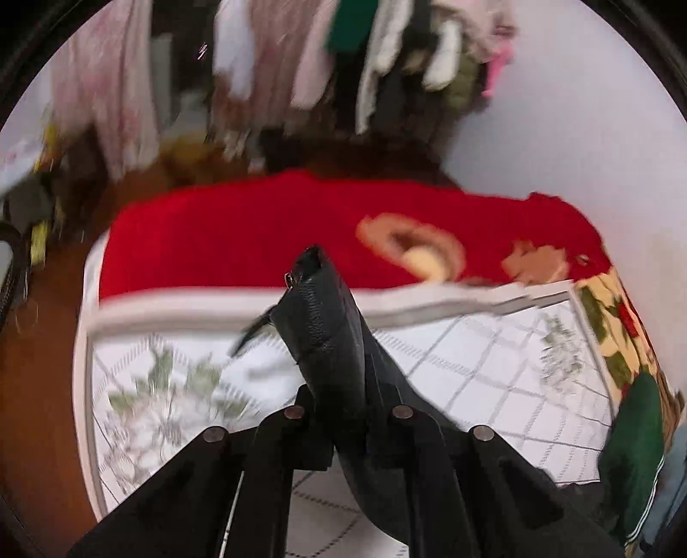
Taking depth into account, the spot at pixel (x=233, y=101) and the spot at pixel (x=549, y=322) are one hundred fifty-four centimetres apart.
Between the spot at pixel (x=544, y=407) and the spot at pixel (x=420, y=71), the distance is one hundred twenty-five centimetres.
As for the spot at pixel (x=233, y=101) and the spot at pixel (x=549, y=322), the farther away is the spot at pixel (x=233, y=101).
Seen from the camera, the spot at pixel (x=499, y=114) lies at a depth of one hundred one centimetres.
The spot at pixel (x=544, y=407) has a depth from the camera of twenty-six centimetres.
